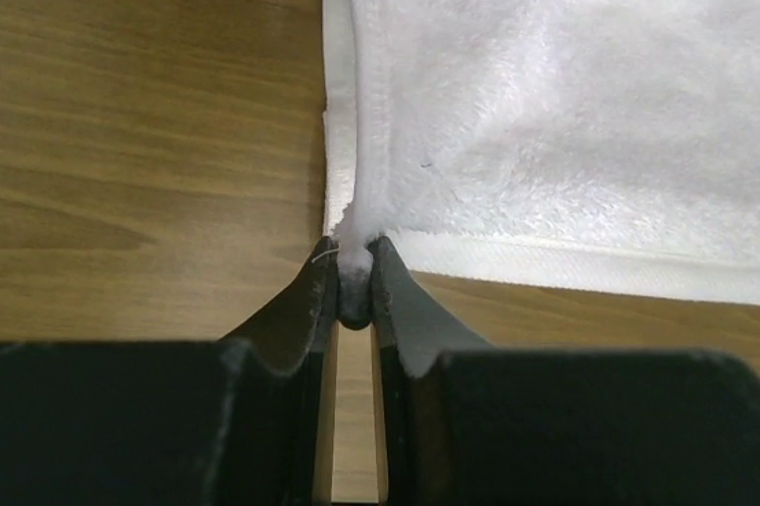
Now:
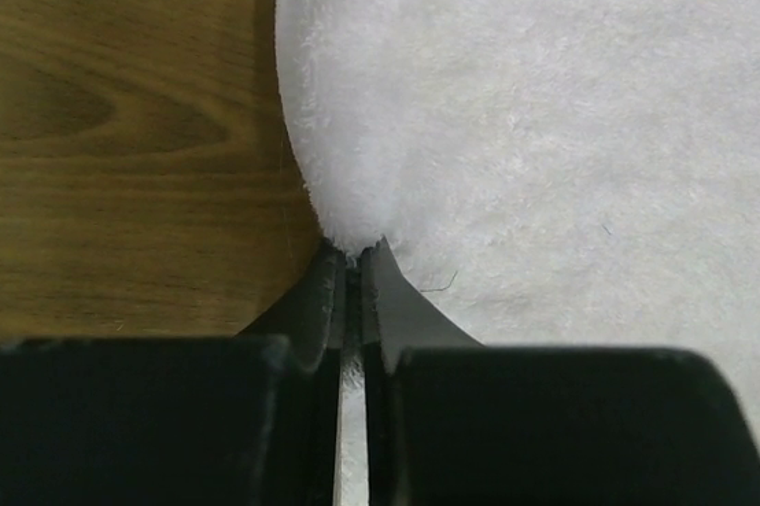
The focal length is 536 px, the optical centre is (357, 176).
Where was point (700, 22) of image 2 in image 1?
out of view
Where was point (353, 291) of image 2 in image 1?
on the gripper
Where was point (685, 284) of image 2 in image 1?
[666, 16]
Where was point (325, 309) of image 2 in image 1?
on the gripper
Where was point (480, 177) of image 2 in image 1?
out of view
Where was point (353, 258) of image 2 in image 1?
on the gripper
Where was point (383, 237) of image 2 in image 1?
moved
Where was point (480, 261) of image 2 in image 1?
out of view
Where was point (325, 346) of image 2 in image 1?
on the gripper
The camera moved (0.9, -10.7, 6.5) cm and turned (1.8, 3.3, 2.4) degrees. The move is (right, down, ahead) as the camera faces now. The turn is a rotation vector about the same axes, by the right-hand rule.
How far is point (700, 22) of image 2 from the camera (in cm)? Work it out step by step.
Same point in image 1: out of view, so can't triangulate
Depth by eye: about 16.0 cm
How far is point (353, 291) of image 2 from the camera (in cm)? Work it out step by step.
Same point in image 1: it moves with the camera, so can't triangulate
Depth by eye: about 10.3 cm
